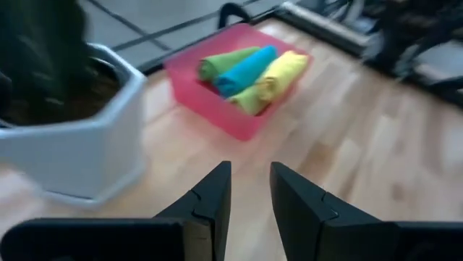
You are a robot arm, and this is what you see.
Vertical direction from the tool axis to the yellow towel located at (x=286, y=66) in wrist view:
Up
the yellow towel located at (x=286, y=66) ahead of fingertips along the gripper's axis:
0.320 meters
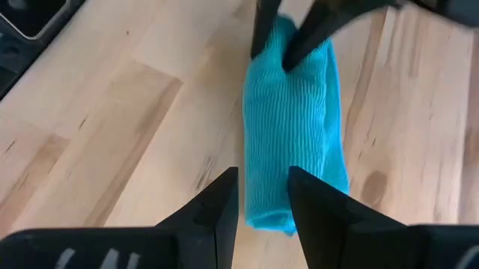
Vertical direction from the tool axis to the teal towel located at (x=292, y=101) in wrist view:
Up
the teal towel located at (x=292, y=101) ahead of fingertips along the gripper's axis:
0.040 meters
